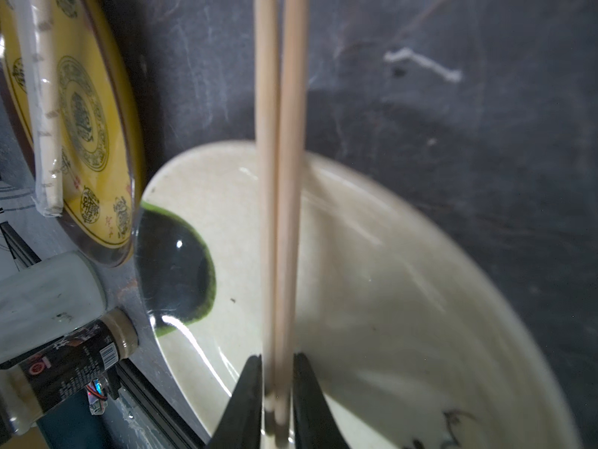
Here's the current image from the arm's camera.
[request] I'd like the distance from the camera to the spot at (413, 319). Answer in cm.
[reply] 6.5
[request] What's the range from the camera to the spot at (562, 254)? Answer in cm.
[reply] 5.3
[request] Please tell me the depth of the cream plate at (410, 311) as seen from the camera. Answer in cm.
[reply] 6.4
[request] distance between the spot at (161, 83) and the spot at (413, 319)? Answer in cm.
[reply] 11.3
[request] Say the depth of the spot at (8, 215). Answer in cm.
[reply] 36.7
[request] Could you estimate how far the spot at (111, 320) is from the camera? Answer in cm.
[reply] 19.0
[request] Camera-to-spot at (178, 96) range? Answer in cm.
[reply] 9.1
